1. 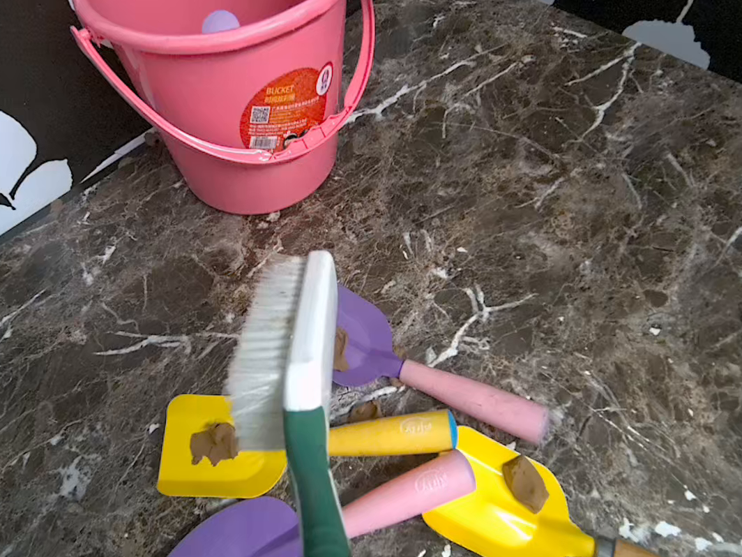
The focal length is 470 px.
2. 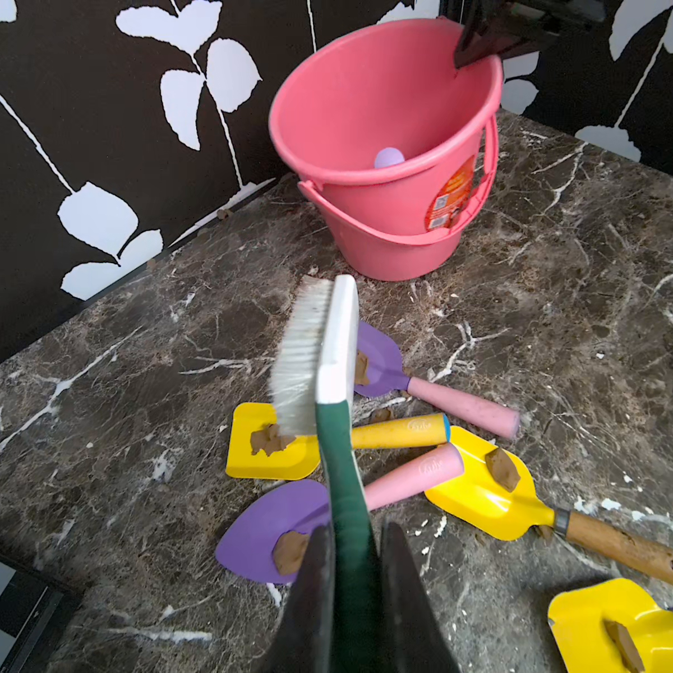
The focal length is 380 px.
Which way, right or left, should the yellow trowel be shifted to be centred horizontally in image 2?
Left
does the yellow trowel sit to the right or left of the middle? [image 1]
Left
